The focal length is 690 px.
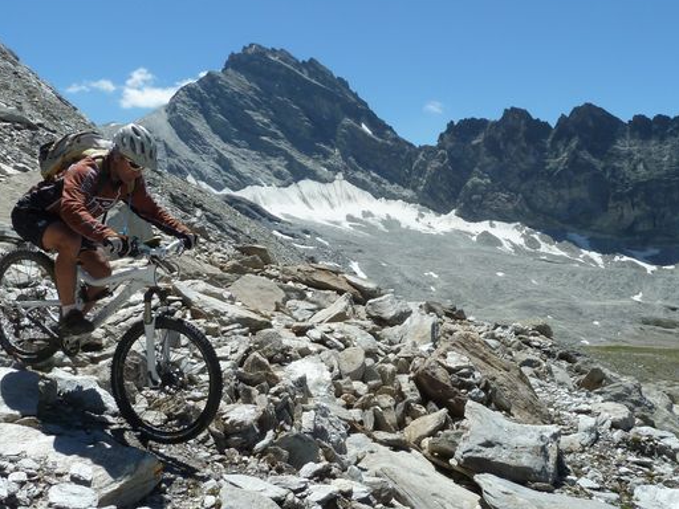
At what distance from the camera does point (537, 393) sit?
17464 millimetres

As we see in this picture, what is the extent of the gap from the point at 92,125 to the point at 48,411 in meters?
43.1

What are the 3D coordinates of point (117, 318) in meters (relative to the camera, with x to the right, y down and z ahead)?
(-4.13, 1.20, 13.34)

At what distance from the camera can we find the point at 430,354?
14754 millimetres

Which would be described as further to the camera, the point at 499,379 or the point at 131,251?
the point at 499,379

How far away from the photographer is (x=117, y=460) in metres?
7.85

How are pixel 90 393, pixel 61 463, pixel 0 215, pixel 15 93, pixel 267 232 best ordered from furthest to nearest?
pixel 267 232 > pixel 15 93 > pixel 0 215 > pixel 90 393 > pixel 61 463

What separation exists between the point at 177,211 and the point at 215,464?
38539mm

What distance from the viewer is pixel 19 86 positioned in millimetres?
48064

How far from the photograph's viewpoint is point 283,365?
1308 cm

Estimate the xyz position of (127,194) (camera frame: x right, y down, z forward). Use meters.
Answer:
(-2.90, -0.84, 9.74)

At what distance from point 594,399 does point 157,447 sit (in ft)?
41.2

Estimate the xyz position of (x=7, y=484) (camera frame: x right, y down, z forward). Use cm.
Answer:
(-319, 222, 705)

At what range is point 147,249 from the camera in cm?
886

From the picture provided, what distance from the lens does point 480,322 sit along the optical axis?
2600 centimetres

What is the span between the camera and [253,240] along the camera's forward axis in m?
58.1

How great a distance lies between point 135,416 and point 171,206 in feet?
128

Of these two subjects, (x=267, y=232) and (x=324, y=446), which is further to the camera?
(x=267, y=232)

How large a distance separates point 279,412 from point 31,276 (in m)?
4.29

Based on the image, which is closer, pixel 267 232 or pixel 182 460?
pixel 182 460

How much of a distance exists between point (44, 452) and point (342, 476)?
12.0 feet

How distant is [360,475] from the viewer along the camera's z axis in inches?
375

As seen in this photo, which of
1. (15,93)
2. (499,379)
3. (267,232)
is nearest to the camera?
(499,379)
